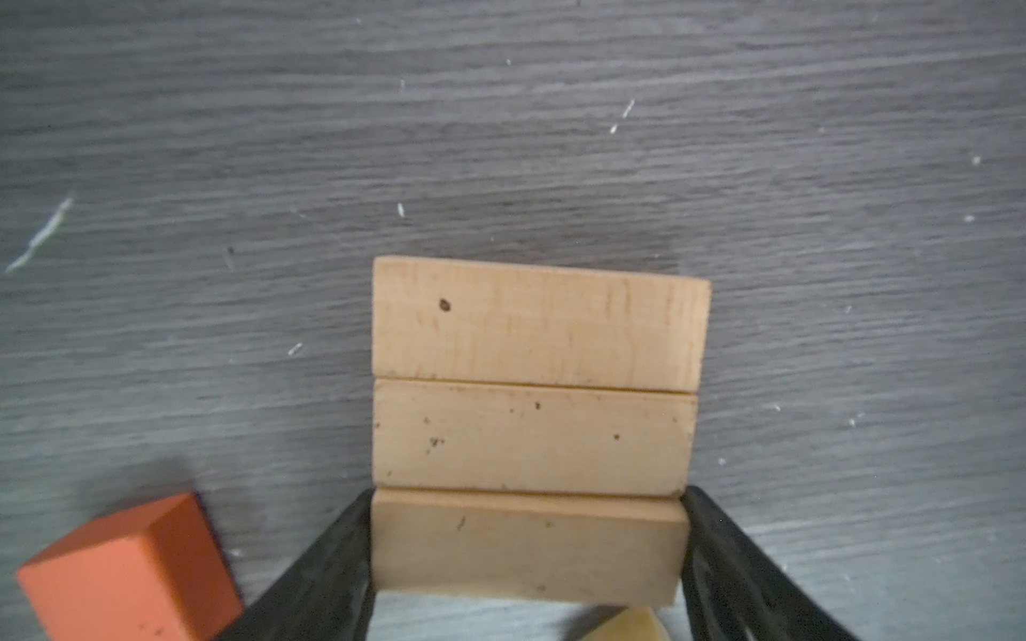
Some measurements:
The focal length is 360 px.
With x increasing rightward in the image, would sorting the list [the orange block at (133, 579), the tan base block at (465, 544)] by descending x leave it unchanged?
no
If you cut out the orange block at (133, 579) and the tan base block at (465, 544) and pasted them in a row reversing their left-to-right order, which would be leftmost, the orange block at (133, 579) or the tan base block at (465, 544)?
the tan base block
